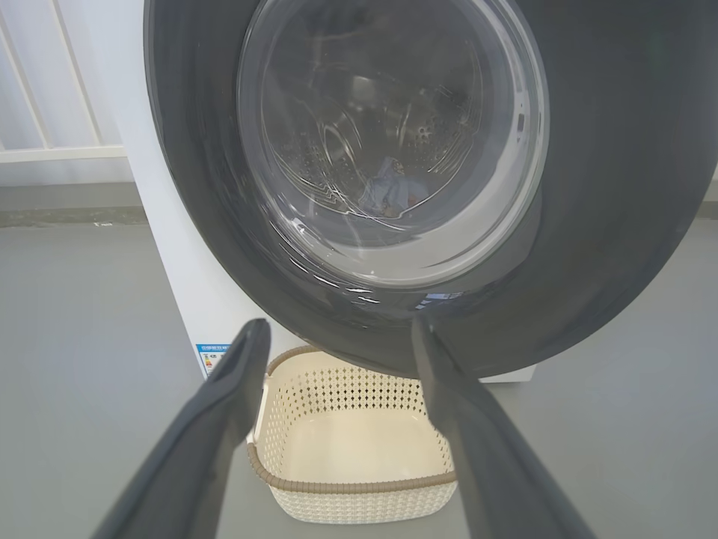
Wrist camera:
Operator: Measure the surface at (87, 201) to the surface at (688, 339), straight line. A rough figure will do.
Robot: 1.60 metres
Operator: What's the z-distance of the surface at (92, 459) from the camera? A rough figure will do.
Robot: 0.54 metres
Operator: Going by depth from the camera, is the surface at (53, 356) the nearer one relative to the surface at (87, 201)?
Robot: yes
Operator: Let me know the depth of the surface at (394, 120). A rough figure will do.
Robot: 0.43 metres
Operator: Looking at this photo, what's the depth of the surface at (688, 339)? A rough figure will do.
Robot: 0.75 metres
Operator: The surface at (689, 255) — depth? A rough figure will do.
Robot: 1.05 metres
